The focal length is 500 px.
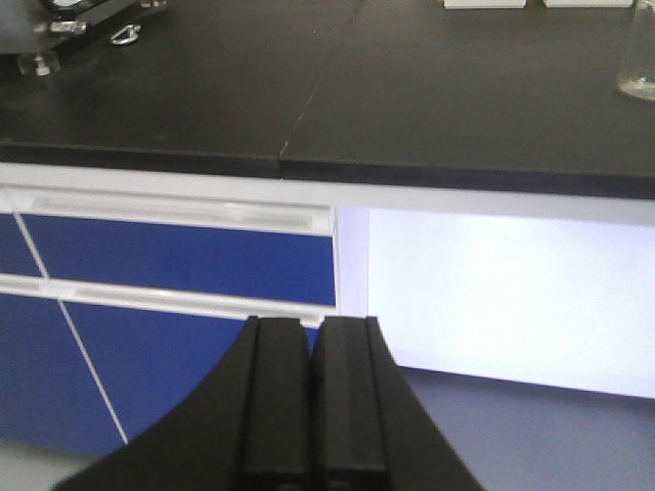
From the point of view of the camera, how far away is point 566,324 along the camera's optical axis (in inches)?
41.93

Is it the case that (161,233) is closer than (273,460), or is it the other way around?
(273,460)

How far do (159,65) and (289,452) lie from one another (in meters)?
0.714

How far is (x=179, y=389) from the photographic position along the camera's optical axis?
0.797m

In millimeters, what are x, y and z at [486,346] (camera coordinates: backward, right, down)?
(-1144, 385, 279)

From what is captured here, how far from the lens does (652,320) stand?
1012 mm

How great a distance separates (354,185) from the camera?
48.6cm

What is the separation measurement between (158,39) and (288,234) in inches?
17.72

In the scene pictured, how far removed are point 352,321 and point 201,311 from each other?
1.951 feet

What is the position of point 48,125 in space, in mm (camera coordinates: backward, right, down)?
(-578, -303, -111)

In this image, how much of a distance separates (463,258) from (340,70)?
0.524m

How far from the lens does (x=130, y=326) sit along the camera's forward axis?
0.733m

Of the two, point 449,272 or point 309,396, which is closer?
point 309,396

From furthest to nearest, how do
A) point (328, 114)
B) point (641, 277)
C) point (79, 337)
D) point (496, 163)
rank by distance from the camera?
1. point (641, 277)
2. point (79, 337)
3. point (328, 114)
4. point (496, 163)

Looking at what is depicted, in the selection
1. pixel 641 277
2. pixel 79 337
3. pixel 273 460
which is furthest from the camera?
pixel 641 277

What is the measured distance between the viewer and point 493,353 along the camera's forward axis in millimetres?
1150

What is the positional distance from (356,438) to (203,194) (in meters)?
0.467

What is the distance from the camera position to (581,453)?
966mm

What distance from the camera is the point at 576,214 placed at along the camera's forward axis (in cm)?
44.8

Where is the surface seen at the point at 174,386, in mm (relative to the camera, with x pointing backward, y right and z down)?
(-799, -222, 257)

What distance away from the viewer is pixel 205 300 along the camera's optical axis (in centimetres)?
66.6

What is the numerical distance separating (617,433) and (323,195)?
0.899 meters

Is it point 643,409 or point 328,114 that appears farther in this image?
point 643,409
